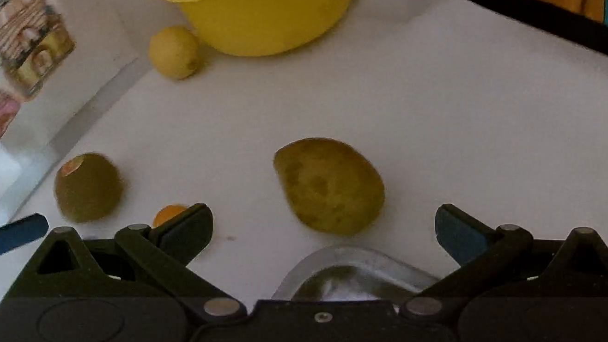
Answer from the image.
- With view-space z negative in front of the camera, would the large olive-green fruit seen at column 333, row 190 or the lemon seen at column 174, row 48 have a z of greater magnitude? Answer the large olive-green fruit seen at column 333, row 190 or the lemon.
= the lemon
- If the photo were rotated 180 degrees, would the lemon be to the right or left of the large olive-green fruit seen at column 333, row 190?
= right
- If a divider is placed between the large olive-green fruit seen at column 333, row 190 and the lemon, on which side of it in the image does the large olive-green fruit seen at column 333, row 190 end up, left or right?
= right
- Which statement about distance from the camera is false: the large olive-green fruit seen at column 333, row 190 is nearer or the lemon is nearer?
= the lemon is nearer
